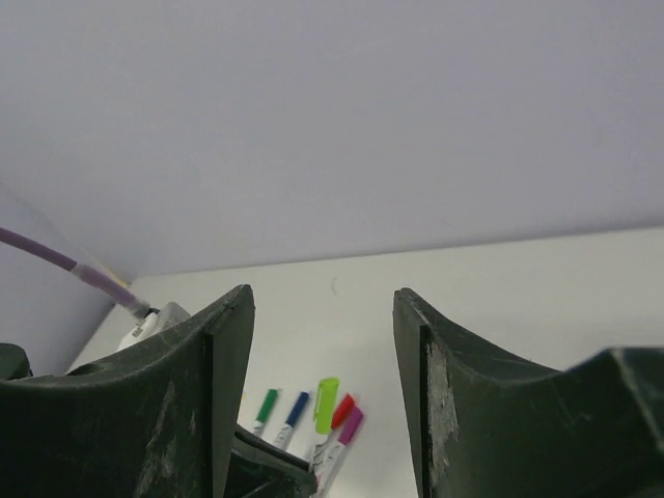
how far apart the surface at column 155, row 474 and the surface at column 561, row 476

Approximately 6.7 centimetres.

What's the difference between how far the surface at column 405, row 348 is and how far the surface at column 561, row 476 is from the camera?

Approximately 7.8 centimetres.

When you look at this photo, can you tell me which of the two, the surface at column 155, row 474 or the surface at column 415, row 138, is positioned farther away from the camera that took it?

The surface at column 415, row 138.

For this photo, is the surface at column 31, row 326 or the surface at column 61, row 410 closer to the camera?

The surface at column 61, row 410.

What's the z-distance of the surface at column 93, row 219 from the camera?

Approximately 72.2 centimetres.

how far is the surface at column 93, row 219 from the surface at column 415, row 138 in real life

Approximately 58.7 centimetres.

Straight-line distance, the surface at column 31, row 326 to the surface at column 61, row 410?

Approximately 85.6 centimetres.

